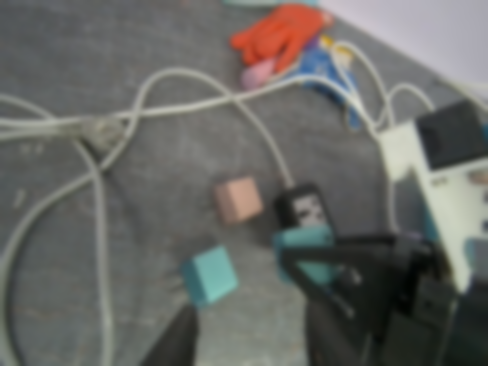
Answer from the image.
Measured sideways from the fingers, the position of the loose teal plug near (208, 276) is 35 millimeters left.
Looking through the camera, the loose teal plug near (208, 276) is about 204 millimeters away.
